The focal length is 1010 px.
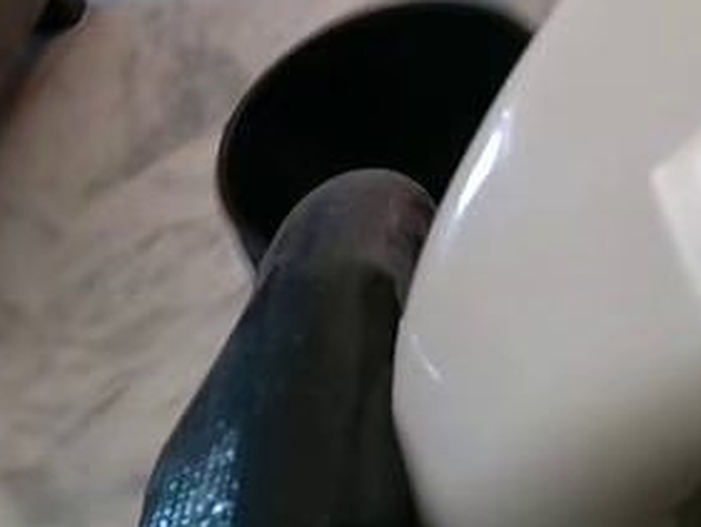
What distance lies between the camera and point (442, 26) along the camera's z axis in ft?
2.842

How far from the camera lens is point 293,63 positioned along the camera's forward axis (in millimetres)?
885

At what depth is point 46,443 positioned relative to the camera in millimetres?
1097

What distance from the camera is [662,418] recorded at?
0.240 feet

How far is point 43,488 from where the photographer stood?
1064 millimetres

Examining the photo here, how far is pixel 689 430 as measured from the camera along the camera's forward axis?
0.239ft
